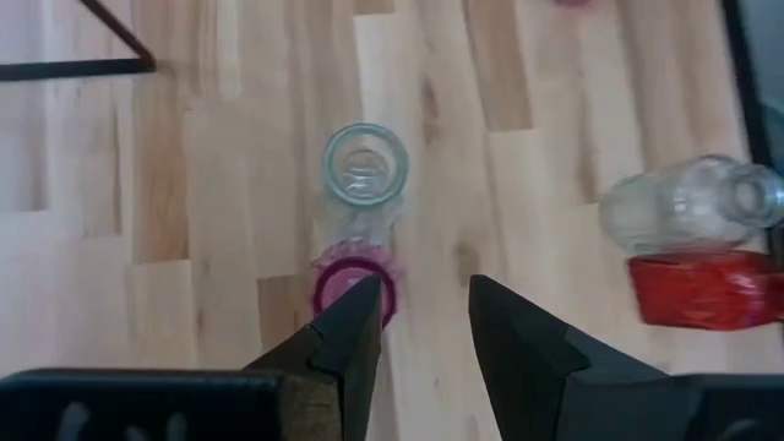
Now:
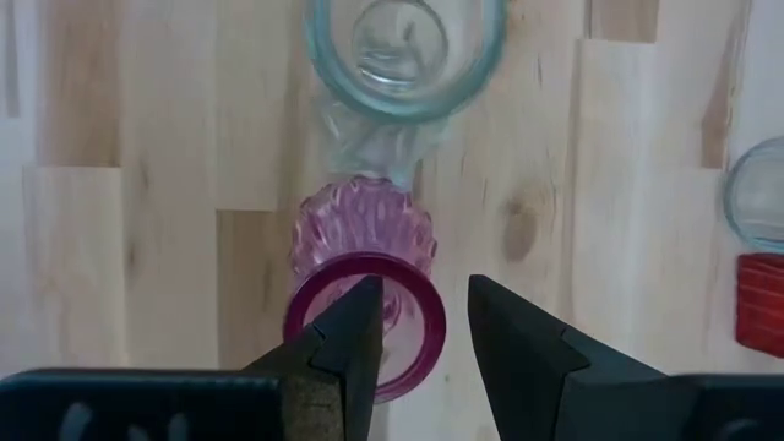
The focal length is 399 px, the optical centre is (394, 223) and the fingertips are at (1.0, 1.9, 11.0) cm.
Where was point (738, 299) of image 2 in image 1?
[635, 290]
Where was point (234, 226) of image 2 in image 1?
[268, 288]
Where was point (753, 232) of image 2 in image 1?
[631, 241]
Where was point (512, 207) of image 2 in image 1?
[460, 250]
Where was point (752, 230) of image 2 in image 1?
[630, 241]
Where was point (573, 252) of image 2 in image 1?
[509, 274]
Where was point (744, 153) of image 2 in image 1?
[610, 190]
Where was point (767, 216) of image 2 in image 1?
[636, 229]
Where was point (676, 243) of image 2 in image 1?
[580, 257]
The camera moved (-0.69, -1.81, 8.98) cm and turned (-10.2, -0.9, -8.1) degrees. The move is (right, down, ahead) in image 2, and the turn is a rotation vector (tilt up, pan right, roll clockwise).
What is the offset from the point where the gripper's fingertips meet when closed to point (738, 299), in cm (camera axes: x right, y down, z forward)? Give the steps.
Same point in image 1: (635, 290)
Lens distortion: small
Without the rotation = (635, 290) rotated by (10.2, 0.9, 8.1) degrees = (632, 252)
Disparity in x = 632 − 738 = -106 px
Pixels from centre = 632 − 394 = 238 px
Depth = (focal length × move right − pixels from centre × move ahead) ÷ disparity = (399 × (-0.69) − 238 × 8.98) ÷ (-106) = (-275.31 − 2137.24) ÷ (-106) = -2412.55 ÷ (-106) = 22.8 cm
Right of the camera ≈ 20.0 cm
Down from the camera ≈ 4.4 cm
Offset = (right, down, depth) − fingertips = (20.0, 4.4, 22.8) − (1.0, 1.9, 11.0) = (19.0, 2.5, 11.8) cm
Between the fingers? no
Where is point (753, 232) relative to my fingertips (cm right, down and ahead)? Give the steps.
Same point in image 1: (631, 241)
Lens distortion: small
Without the rotation = (631, 241) rotated by (10.2, 0.9, 8.1) degrees = (640, 204)
Disparity in x = 640 − 753 = -113 px
Pixels from centre = 640 − 394 = 246 px
Depth = (focal length × move right − pixels from centre × move ahead) ÷ disparity = (399 × (-0.69) − 246 × 8.98) ÷ (-113) = (-275.31 − 2209.08) ÷ (-113) = -2484.39 ÷ (-113) = 22.0 cm
Right of the camera ≈ 20.2 cm
Down from the camera ≈ 0.5 cm
Offset = (right, down, depth) − fingertips = (20.2, 0.5, 22.0) − (1.0, 1.9, 11.0) = (19.2, -1.4, 11.0) cm
Between the fingers? no
